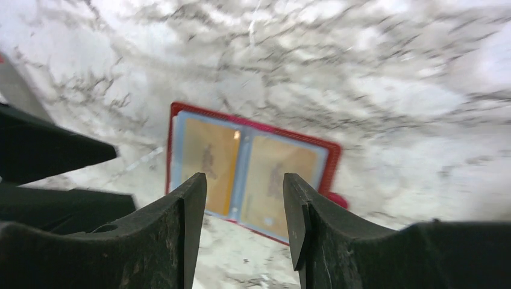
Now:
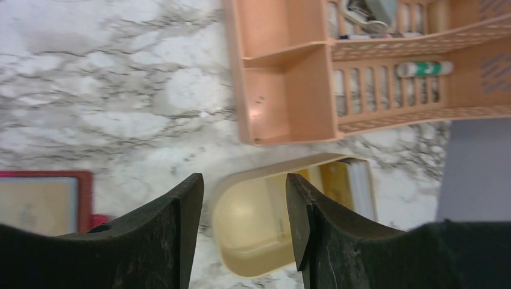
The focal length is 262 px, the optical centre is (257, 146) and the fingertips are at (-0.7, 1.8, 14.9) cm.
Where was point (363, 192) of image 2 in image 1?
out of view
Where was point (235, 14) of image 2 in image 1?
out of view
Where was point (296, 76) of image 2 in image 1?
out of view
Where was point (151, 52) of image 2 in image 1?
out of view
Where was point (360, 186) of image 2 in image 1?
out of view
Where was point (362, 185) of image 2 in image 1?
out of view
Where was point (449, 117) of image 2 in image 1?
out of view
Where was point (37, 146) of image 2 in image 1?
[297, 106]
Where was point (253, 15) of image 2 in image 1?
out of view
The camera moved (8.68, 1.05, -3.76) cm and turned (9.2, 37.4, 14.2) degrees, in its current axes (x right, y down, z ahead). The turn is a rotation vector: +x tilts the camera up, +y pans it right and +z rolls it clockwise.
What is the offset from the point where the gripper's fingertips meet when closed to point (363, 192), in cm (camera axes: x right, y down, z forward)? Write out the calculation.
In image 1: out of view, so can't triangulate
Depth ~ 27.3 cm
Right of the camera = (x - centre x) * depth / focal length = (363 - 257) * 27.3 / 262 = 11.0 cm
Down from the camera = (y - centre y) * depth / focal length = (192 - 146) * 27.3 / 262 = 4.8 cm
Offset = (right, down, depth) - fingertips = (11.0, 4.8, 27.3) - (-0.7, 1.8, 14.9) = (11.7, 3.0, 12.4) cm
Between the fingers? no
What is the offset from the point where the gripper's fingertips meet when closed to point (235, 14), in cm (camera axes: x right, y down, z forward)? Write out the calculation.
In image 1: out of view, so can't triangulate
Depth ~ 23.6 cm
Right of the camera = (x - centre x) * depth / focal length = (235 - 257) * 23.6 / 262 = -2.0 cm
Down from the camera = (y - centre y) * depth / focal length = (14 - 146) * 23.6 / 262 = -11.9 cm
Offset = (right, down, depth) - fingertips = (-2.0, -11.9, 23.6) - (-0.7, 1.8, 14.9) = (-1.3, -13.7, 8.7) cm
Between the fingers? no
